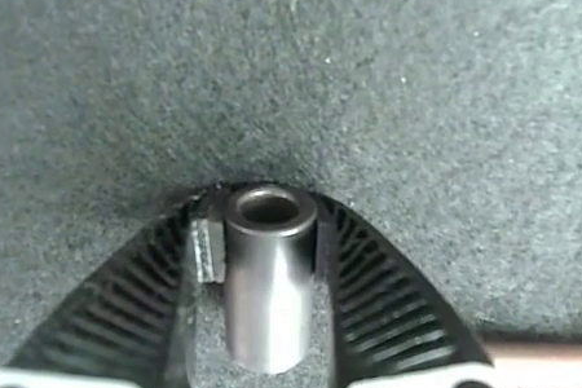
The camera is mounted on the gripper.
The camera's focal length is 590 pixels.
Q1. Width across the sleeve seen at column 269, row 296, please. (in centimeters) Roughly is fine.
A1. 2 cm

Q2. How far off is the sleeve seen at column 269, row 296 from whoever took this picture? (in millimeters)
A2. 118 mm

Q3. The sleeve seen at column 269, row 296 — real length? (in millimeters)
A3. 41 mm

